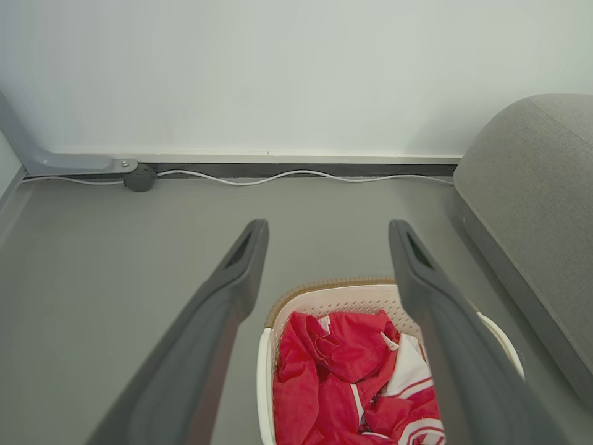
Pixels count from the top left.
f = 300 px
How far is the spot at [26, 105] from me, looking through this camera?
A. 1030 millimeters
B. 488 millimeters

B

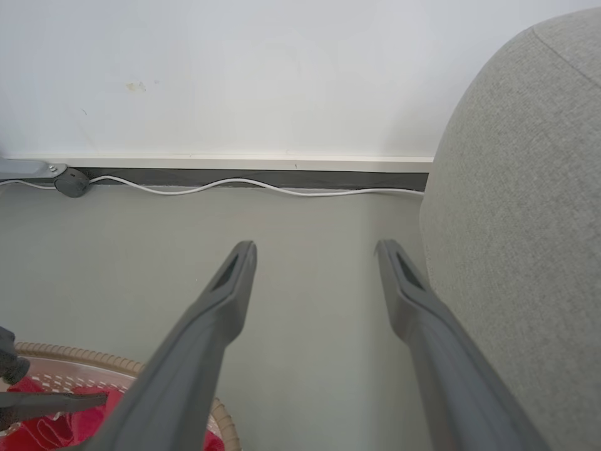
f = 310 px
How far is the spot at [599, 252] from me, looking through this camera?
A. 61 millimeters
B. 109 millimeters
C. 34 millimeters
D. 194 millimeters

B

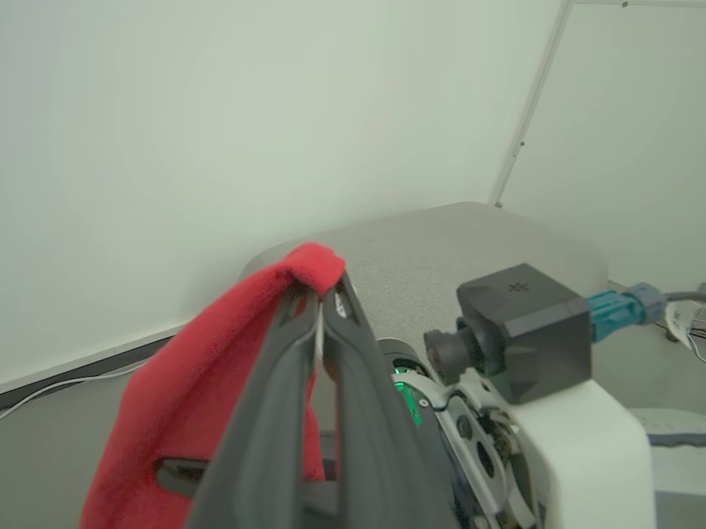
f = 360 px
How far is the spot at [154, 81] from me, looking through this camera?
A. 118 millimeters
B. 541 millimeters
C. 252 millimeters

B

